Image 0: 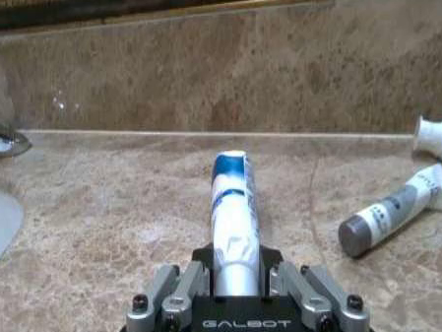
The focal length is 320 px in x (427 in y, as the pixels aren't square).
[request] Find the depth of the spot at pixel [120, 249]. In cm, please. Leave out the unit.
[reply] 28.0
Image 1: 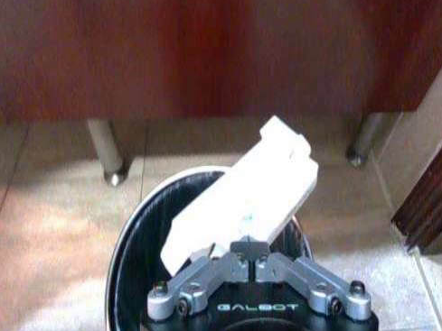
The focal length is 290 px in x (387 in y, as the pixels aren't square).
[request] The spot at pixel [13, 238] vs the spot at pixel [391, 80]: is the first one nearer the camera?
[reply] No
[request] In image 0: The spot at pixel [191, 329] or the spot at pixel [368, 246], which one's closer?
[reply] spot at pixel [191, 329]
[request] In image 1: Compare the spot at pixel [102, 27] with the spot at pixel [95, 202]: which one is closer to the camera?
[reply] spot at pixel [102, 27]
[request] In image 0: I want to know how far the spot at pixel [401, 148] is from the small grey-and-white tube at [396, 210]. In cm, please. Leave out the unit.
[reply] 14.4
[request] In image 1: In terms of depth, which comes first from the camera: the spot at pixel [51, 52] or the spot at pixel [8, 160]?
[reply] spot at pixel [51, 52]
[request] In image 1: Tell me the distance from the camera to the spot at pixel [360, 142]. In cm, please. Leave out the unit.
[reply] 69.0
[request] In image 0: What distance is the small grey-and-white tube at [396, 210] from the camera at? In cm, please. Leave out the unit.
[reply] 24.3
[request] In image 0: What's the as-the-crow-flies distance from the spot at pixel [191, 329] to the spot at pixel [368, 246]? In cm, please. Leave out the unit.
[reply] 16.3
